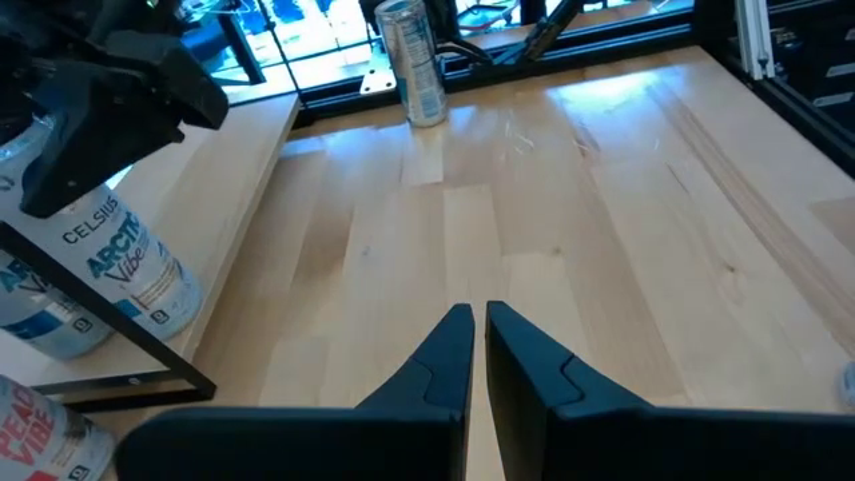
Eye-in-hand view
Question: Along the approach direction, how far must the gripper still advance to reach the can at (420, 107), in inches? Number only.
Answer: 17.0

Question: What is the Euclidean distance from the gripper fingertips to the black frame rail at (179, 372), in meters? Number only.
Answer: 0.263

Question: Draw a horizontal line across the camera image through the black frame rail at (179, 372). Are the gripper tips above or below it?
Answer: above

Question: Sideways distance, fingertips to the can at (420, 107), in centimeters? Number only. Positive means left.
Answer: 2.5

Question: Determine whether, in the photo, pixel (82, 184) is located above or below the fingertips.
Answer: above

